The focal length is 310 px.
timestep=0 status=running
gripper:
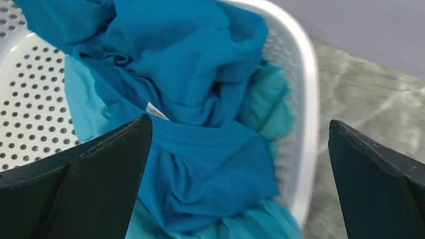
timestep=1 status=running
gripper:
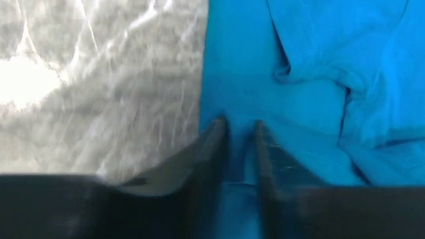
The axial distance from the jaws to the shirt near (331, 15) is 74 millimeters.
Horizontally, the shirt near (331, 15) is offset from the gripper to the right.
